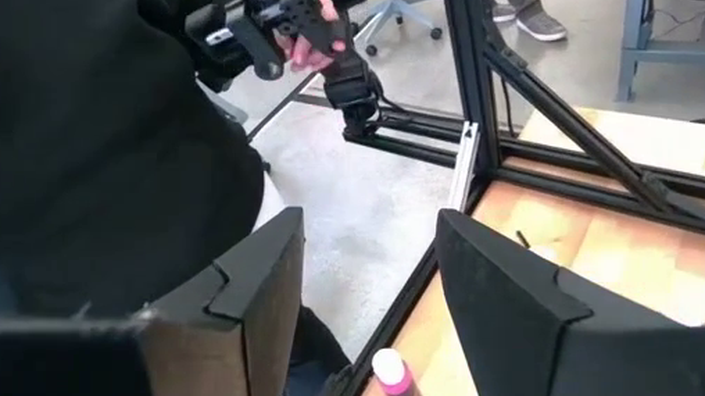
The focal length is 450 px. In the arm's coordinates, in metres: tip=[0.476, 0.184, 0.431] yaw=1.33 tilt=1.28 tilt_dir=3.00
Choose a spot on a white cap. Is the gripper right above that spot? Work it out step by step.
White cap: pixel (387, 367)
Spot straight below the gripper: below the picture
Error right in the picture ≈ -0.071 m
Error up in the picture ≈ 0.133 m
Picture right, in the arm's axes = (cos(yaw), sin(yaw)) = (cos(1.33), sin(1.33)) = (0.238, 0.971)
Picture up, in the arm's axes = (-sin(yaw), cos(yaw)) = (-0.971, 0.238)
Move = error right × picture right + error up × picture up = -0.071 × (0.238, 0.971) + 0.133 × (-0.971, 0.238) = (-0.146, -0.037) m
New position = tip + move = (0.476, 0.184) + (-0.146, -0.037) = (0.330, 0.147) m
Length of the move = √((-0.146)² + (-0.037)²) = 0.151 m
Lined up (within 0.02 m)? 0.151 ≥ 0.02, so no
